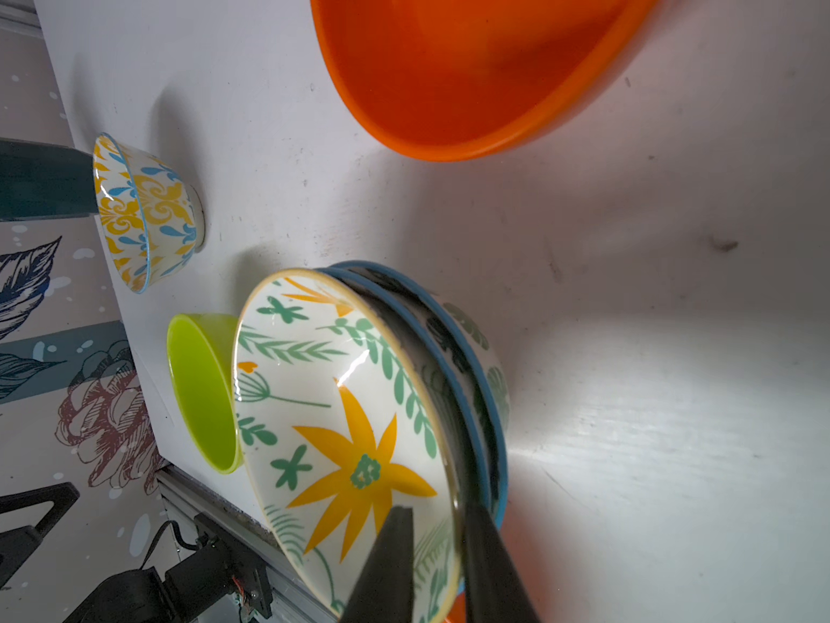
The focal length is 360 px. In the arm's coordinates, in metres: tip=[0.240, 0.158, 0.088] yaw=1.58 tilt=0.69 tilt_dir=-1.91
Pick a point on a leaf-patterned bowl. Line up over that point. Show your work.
Leaf-patterned bowl: pixel (328, 373)
Where the gripper would land: (551, 407)
Offset right in the picture ≈ -0.090 m
Offset up in the picture ≈ 0.008 m
Picture right, in the arm's axes = (cos(yaw), sin(yaw)) = (cos(1.58), sin(1.58)) = (-0.009, 1.000)
Picture up, in the arm's axes = (-sin(yaw), cos(yaw)) = (-1.000, -0.009)
Move = offset right * picture right + offset up * picture up = -0.090 * (-0.009, 1.000) + 0.008 * (-1.000, -0.009) = (-0.007, -0.090) m
New position = tip + move = (0.240, 0.158) + (-0.007, -0.090) = (0.233, 0.068) m
Distance to move = sqrt((-0.007)^2 + (-0.090)^2) = 0.090 m
Lined up before moving (within 0.02 m)? 0.090 >= 0.02, so no
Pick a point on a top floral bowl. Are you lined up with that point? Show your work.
Top floral bowl: pixel (149, 205)
Where the gripper would land: (551, 407)
Offset right in the picture ≈ -0.297 m
Offset up in the picture ≈ 0.082 m
Picture right, in the arm's axes = (cos(yaw), sin(yaw)) = (cos(1.58), sin(1.58)) = (-0.009, 1.000)
Picture up, in the arm's axes = (-sin(yaw), cos(yaw)) = (-1.000, -0.009)
Move = offset right * picture right + offset up * picture up = -0.297 * (-0.009, 1.000) + 0.082 * (-1.000, -0.009) = (-0.079, -0.298) m
New position = tip + move = (0.240, 0.158) + (-0.079, -0.298) = (0.161, -0.140) m
Distance to move = sqrt((-0.079)^2 + (-0.298)^2) = 0.308 m
Lined up (within 0.02 m)? 0.308 >= 0.02, so no
